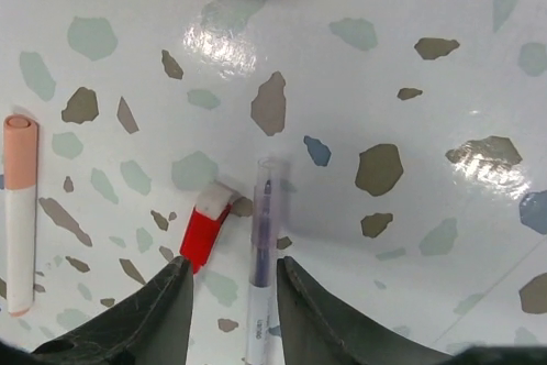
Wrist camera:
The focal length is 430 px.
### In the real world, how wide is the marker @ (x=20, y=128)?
1.2 centimetres

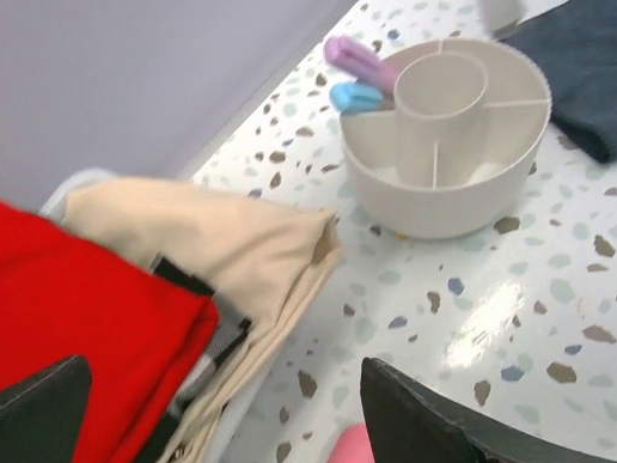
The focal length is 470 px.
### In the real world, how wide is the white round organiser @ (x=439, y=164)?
11.3 centimetres

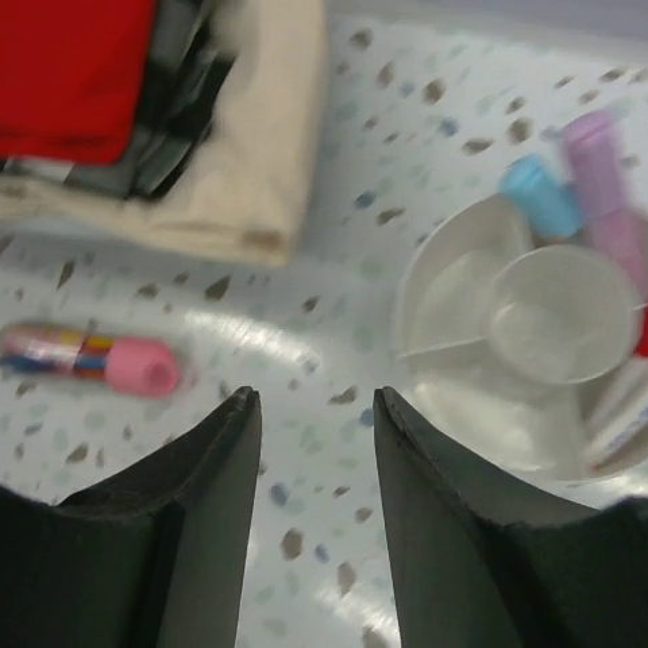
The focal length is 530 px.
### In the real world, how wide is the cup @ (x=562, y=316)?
6.4 centimetres

